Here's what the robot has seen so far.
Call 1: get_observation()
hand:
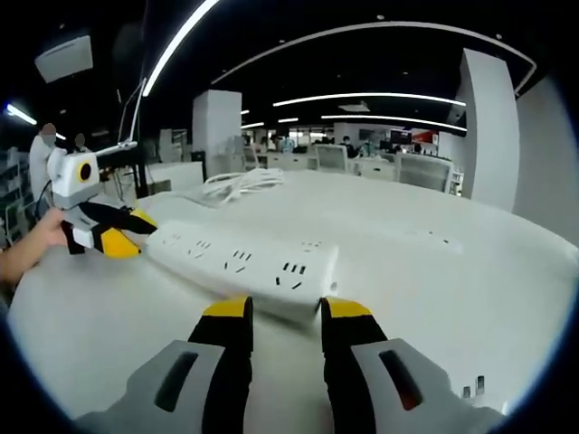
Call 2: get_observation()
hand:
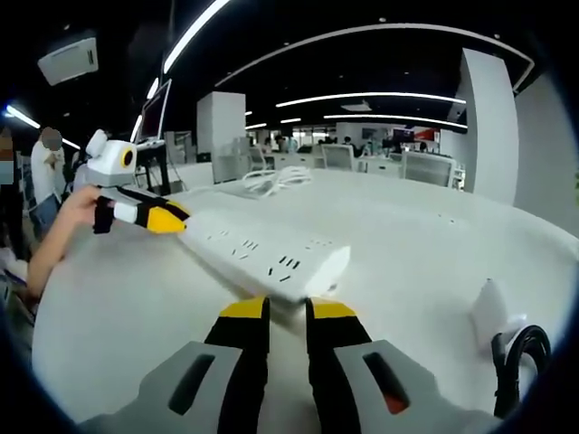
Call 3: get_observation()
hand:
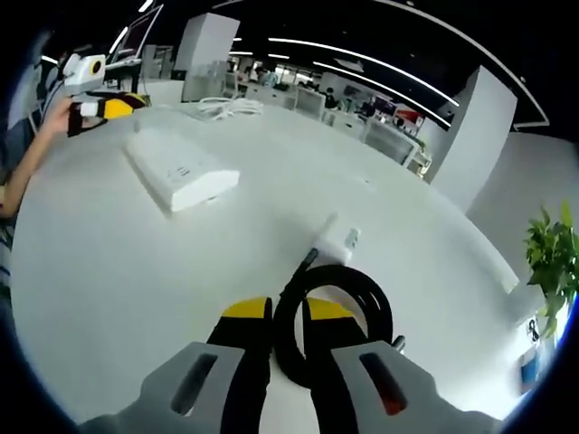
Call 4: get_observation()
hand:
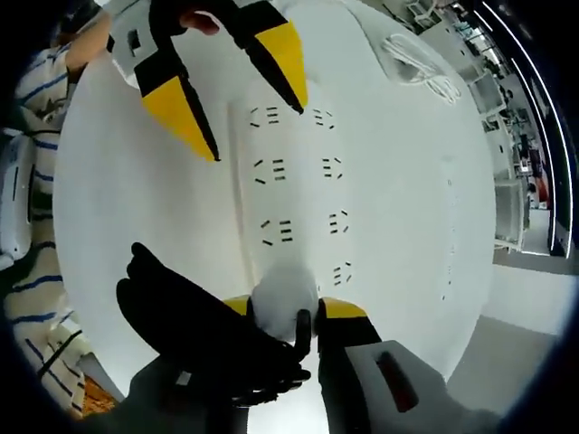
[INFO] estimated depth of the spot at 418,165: 22 centimetres
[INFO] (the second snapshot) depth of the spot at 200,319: 12 centimetres
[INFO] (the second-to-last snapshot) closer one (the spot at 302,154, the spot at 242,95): the spot at 302,154
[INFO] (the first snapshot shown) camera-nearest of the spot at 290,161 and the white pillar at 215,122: the spot at 290,161
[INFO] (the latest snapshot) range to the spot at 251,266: 16 centimetres
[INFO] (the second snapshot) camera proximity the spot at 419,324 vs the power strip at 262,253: the spot at 419,324
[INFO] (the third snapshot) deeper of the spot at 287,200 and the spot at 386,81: the spot at 386,81
